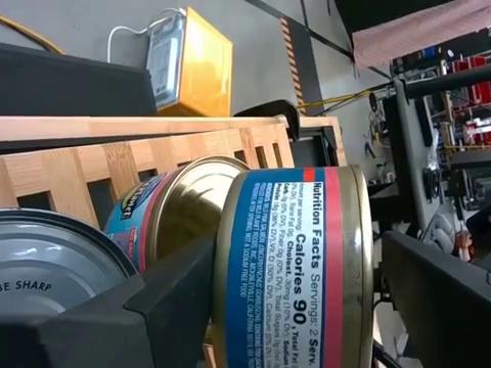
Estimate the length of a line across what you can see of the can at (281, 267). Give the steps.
Real size ≈ 4.3 cm
Endpoints: (215, 267), (371, 267)
Size in pixels = 371 − 215 = 156 px
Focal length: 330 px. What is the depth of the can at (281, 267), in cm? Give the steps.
Distance = focal length × real size / size in pixels = 330 × 4.3 / 156 = 9.1 cm
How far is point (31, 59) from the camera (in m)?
0.56
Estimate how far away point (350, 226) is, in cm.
9.2
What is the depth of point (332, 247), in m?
0.09
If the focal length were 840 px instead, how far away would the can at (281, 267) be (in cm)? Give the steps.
Distance = focal length × real size / size in pixels = 840 × 4.3 / 156 = 23.2 cm
